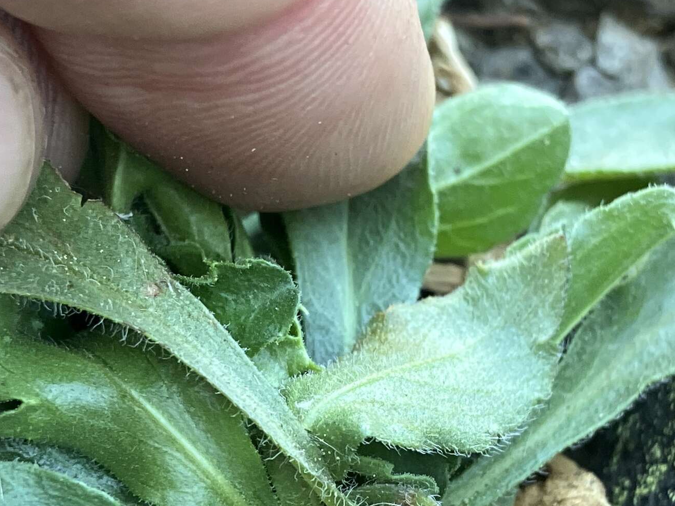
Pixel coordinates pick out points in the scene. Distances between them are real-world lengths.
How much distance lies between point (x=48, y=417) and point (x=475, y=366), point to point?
approx. 22mm

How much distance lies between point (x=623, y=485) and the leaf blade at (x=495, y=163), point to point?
approx. 20mm

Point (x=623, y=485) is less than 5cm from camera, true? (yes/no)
no

